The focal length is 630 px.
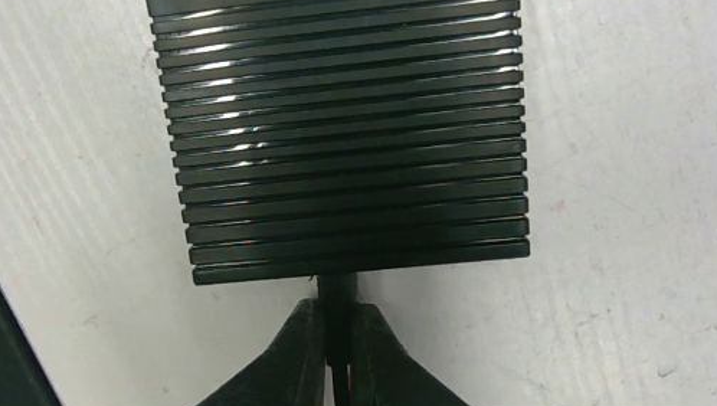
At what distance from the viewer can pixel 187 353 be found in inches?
6.06

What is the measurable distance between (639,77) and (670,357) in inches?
2.66

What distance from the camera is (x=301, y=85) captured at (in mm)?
113

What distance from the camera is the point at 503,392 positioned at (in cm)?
15.3

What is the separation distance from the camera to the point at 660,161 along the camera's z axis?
0.459 ft

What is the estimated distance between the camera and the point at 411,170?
0.378 ft

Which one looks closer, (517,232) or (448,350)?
(517,232)

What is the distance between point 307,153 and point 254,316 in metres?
0.054

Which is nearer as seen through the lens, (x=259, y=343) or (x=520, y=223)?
(x=520, y=223)

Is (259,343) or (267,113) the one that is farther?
(259,343)

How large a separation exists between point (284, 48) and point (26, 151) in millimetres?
74

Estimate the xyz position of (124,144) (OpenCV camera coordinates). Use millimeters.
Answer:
(-54, -13, 143)

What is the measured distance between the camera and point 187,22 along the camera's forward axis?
4.39 inches

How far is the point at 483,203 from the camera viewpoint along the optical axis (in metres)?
0.116

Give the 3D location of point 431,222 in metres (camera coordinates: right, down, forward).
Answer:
(0.014, 0.004, 0.117)

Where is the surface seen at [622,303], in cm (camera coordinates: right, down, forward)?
(6.3, 2.4, 14.7)

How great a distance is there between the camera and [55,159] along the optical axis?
14.5 centimetres

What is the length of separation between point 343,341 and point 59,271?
74 millimetres

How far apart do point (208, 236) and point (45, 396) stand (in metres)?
0.079

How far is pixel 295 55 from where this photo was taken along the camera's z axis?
0.367ft

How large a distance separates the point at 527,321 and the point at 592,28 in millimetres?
68
